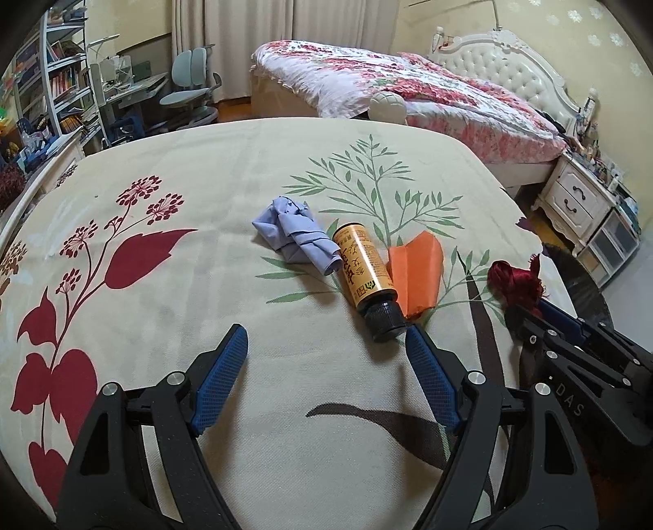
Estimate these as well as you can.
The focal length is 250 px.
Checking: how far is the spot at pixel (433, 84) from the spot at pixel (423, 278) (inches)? 36.2 inches.
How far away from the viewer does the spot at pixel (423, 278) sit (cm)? 14.0 centimeters.
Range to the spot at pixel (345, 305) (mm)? 145 millimeters.
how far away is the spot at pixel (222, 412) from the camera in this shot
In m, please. 0.101 meters.
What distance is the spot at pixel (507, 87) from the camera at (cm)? 140.2 centimeters.
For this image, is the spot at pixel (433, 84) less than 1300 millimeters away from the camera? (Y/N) Y.
